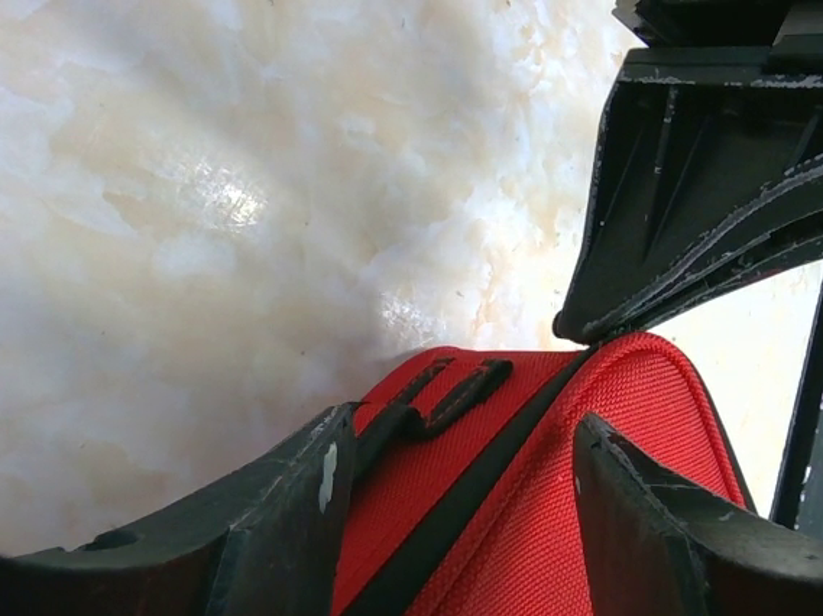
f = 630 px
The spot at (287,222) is 0.000 m above the table.
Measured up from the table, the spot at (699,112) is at 0.117 m.
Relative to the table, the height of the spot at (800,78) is 0.149 m.
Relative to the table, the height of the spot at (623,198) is 0.089 m.
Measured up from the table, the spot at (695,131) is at 0.114 m.
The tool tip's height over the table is 0.092 m.
